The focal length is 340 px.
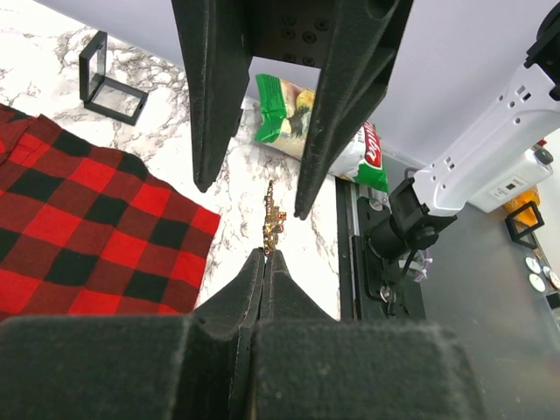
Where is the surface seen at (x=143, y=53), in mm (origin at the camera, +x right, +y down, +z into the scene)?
(-239, -276, 583)

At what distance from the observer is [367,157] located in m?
0.604

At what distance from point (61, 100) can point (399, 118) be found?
61.6 centimetres

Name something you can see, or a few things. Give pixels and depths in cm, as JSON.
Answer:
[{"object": "gold trinket", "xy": [273, 220], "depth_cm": 15.7}]

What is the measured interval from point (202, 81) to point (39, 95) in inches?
17.48

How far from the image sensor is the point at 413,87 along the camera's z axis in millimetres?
676

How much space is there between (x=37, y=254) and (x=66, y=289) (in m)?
0.050

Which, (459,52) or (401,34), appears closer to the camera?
(401,34)

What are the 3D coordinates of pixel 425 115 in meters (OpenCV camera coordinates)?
(0.305, -0.209, 0.725)

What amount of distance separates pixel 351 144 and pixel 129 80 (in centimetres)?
37.3

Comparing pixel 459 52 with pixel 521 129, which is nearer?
pixel 521 129

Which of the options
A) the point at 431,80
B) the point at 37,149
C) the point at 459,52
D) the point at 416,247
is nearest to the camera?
the point at 37,149

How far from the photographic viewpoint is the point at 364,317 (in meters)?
0.487

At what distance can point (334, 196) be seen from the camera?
24.02 inches

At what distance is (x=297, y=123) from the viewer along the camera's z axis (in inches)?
21.42

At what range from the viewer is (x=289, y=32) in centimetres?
15.6

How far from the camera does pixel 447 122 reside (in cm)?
73.6

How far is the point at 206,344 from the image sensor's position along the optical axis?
0.042 metres
